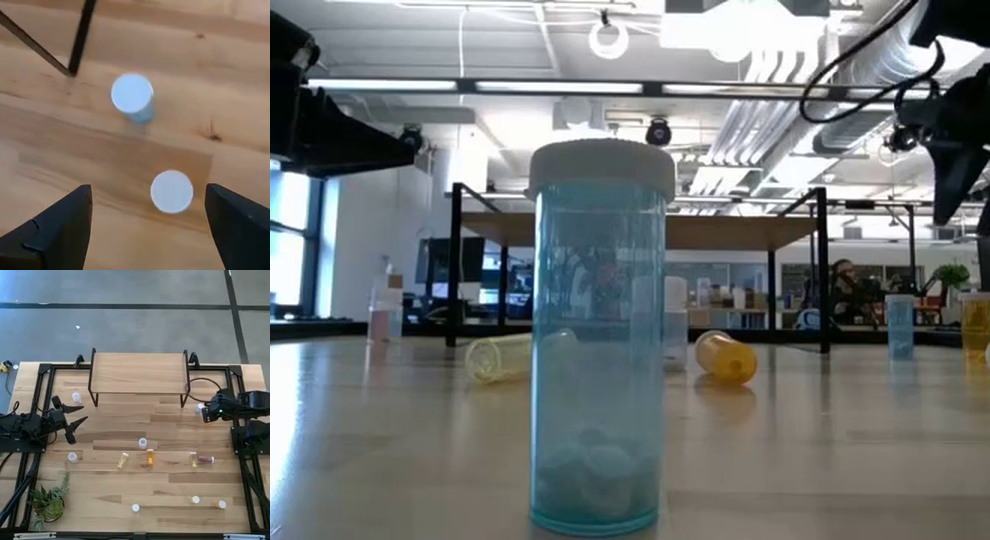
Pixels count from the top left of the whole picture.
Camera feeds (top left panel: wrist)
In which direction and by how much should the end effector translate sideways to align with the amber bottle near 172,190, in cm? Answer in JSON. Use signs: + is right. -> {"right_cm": 1.7}
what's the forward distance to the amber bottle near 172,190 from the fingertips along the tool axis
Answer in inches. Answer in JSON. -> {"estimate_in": 1.9}
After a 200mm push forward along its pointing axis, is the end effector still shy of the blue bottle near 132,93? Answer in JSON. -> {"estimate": false}
